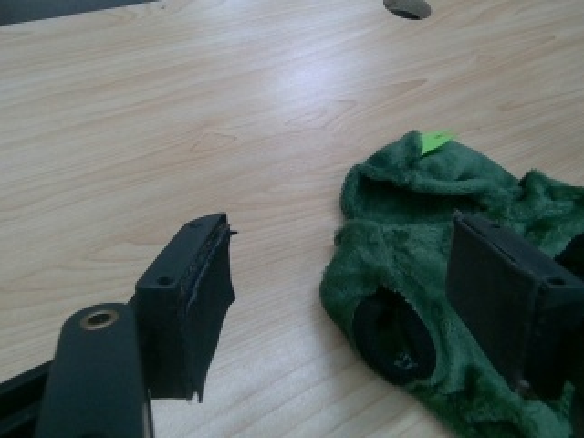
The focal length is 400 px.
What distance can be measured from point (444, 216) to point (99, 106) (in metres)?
0.243

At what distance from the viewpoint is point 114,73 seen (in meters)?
0.298

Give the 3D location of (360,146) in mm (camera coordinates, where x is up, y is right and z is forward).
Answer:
(50, 48, 277)

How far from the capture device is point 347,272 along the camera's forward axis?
19.7 centimetres

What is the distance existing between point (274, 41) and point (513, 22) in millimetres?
252

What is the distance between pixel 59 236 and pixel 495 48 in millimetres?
391

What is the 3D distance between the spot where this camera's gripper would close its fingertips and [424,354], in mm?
74

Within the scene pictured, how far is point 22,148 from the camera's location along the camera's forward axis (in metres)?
0.251

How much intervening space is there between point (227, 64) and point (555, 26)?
13.53 inches

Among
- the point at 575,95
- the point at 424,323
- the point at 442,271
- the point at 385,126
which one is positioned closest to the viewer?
the point at 424,323

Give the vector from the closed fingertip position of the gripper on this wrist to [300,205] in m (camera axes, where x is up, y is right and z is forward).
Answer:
(0.016, -0.006, 0.131)

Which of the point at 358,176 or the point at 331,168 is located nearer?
the point at 358,176

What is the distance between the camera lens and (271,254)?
22.3 cm

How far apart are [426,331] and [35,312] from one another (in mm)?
182

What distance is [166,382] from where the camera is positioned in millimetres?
73

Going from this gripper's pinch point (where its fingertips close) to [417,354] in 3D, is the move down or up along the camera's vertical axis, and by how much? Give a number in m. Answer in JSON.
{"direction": "down", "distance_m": 0.046}

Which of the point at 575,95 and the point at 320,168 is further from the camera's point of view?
the point at 575,95

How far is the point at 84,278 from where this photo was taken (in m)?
0.206

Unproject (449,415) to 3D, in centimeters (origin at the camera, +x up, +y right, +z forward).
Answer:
(-8.8, 7.0, 17.4)

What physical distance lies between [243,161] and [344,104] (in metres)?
0.096

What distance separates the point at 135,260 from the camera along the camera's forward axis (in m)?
0.214

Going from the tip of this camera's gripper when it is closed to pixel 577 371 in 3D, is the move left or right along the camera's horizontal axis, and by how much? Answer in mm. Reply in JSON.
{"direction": "right", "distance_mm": 38}

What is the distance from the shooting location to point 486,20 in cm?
39.5

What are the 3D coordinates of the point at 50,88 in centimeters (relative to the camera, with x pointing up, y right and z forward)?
(9.3, -17.3, 28.4)

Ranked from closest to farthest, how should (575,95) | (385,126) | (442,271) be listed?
1. (442,271)
2. (385,126)
3. (575,95)

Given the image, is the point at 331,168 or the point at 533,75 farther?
the point at 533,75

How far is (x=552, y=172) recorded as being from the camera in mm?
279
